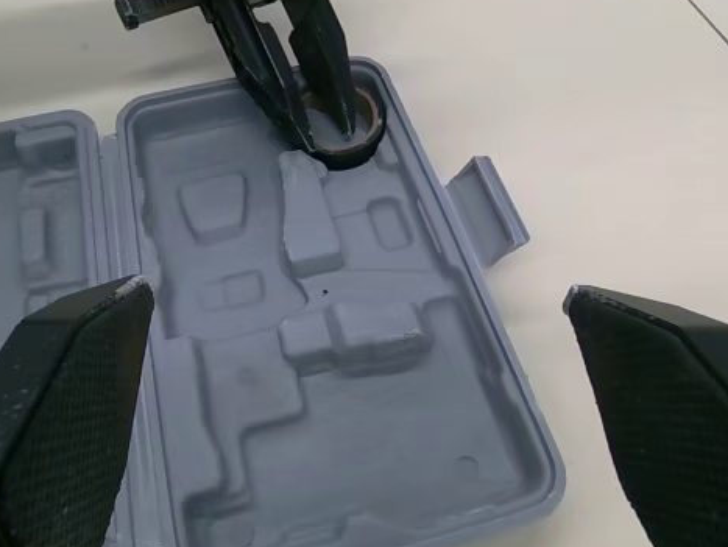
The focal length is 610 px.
(1) Tell me the distance from the camera to point (371, 452). Round it.
Solution: The camera is 19 cm from point (371, 452).
(2) Which is the more faraway one, point (378, 368) or point (683, 535)?
Solution: Point (378, 368) is the more distant one.
(3) Give the depth of point (145, 5) relative to the camera. Round it.
Solution: Close to 24 cm.
(4) Using depth, how far is point (639, 409) from point (8, 476)? Round it.
Solution: The distance is about 8 cm.
(5) Which object lies further away from the lens, point (8, 476) or point (639, 409)?
Solution: I'd go with point (639, 409).
(6) Estimate how far from the lens point (300, 229) is. Round it.
Solution: It's 23 cm away.
